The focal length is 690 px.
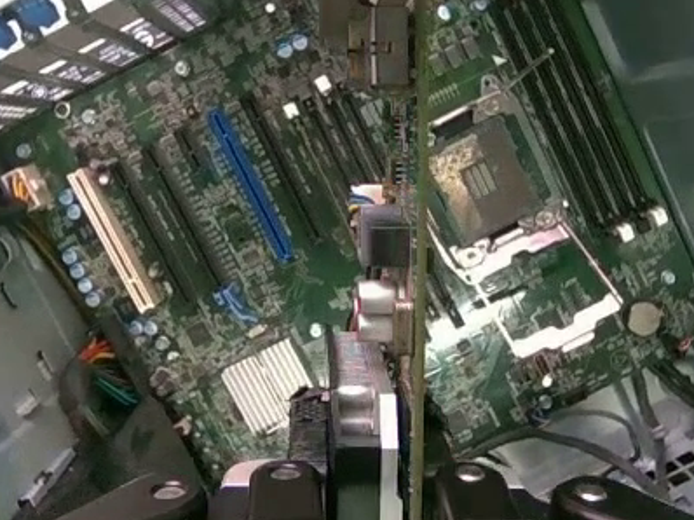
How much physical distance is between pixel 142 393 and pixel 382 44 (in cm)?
29.9

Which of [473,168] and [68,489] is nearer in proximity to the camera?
[68,489]

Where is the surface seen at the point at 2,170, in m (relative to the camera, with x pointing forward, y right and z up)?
(0.378, -0.194, 0.051)

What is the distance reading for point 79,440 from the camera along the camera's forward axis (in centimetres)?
33.1

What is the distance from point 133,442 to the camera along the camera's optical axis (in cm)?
32.9

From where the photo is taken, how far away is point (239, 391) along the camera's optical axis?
394 millimetres

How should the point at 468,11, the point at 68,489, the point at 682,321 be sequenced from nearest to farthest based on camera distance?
the point at 68,489
the point at 468,11
the point at 682,321

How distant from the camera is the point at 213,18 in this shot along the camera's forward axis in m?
0.356

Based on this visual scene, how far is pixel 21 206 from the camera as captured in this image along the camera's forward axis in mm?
338

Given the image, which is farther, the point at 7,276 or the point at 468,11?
the point at 468,11

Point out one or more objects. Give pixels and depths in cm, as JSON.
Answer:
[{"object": "processor socket", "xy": [499, 198], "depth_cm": 38.6}, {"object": "gpu", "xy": [414, 311], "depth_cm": 13.0}, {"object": "motherboard", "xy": [300, 294], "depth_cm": 39.3}]

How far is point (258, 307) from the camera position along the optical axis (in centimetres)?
39.4

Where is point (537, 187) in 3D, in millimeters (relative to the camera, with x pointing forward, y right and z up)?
(386, 107, 41)

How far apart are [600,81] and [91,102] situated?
284mm

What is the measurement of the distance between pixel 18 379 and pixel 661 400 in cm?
36.3

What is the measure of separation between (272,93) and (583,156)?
0.177m

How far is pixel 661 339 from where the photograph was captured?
405 mm

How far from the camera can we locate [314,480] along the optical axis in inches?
4.23
